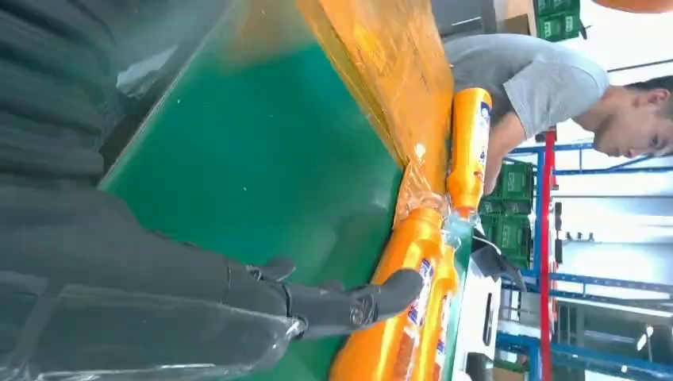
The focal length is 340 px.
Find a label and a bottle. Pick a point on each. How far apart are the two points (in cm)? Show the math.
Label: pixel (414, 317), depth ≈ 39.6 cm
Bottle: pixel (473, 103), depth ≈ 69.8 cm
Difference across the image ≈ 37.7 cm
Depth difference = 69.8 − 39.6 = 30.2 cm
Straight-line distance = √(difference across the image² + depth difference²) = √(37.7² + 30.2²) = 48.3 cm
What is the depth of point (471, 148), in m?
0.665
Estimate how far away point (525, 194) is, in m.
2.695
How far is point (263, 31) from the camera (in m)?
0.297
